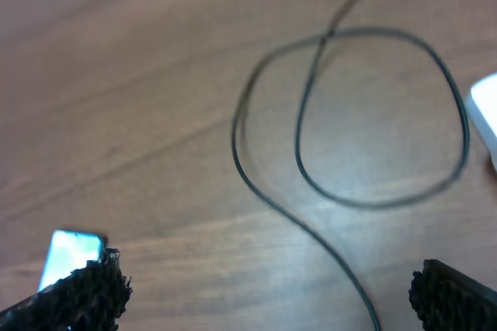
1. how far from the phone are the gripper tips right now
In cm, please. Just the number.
35.2
